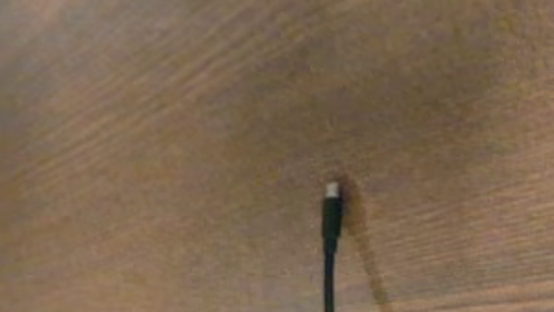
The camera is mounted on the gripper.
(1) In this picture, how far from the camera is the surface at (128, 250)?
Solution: About 39.3 centimeters.
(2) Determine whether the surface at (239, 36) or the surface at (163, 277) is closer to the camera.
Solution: The surface at (239, 36).
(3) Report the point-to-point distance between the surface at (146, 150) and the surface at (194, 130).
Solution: About 4.7 centimeters.
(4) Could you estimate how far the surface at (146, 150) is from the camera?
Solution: About 37.4 centimeters.
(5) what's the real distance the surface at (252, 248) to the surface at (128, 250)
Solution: About 11.2 centimeters.
